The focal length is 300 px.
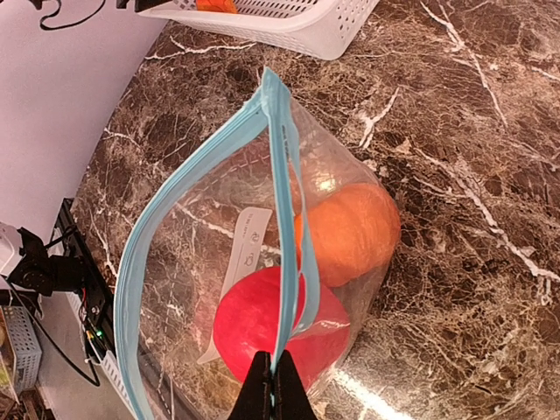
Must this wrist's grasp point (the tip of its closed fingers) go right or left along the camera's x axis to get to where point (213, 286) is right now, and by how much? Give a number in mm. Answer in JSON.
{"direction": "left", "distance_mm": 63}

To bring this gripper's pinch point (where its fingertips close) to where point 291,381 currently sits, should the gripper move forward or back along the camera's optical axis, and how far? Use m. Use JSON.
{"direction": "back", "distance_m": 0.021}

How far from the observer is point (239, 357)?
0.131m

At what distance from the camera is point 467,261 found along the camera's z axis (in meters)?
0.198

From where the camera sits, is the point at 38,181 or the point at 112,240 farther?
the point at 38,181

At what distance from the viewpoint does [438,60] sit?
232mm

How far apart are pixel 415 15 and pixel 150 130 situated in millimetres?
394

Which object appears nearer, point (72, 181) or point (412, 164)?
point (412, 164)

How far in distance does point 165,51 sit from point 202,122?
21.9 centimetres

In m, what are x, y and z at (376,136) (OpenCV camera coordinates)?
(0.094, -0.067, 0.253)

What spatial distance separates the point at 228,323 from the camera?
141 mm

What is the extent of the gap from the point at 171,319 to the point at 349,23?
1.253 feet

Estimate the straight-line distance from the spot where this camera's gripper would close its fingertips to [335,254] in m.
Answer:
0.096

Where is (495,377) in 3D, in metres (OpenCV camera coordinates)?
(0.176, 0.131, 0.165)

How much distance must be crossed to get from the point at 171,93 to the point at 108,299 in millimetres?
334

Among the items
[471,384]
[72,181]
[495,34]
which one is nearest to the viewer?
[471,384]

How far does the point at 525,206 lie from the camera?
17.9 centimetres

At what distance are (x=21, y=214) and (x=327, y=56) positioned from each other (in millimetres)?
683

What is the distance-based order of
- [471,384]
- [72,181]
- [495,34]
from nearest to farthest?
[471,384] < [495,34] < [72,181]

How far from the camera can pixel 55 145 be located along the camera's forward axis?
49.4 centimetres

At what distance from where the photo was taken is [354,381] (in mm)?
222

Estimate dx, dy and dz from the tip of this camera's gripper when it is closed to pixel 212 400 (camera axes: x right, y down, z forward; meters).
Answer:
(-0.068, 0.161, 0.193)

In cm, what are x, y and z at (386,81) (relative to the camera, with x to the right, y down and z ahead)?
(11.0, -12.4, 25.6)

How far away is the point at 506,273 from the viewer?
18.0 centimetres

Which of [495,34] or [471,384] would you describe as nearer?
[471,384]

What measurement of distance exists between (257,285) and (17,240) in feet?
1.315

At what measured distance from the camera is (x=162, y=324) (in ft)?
1.125
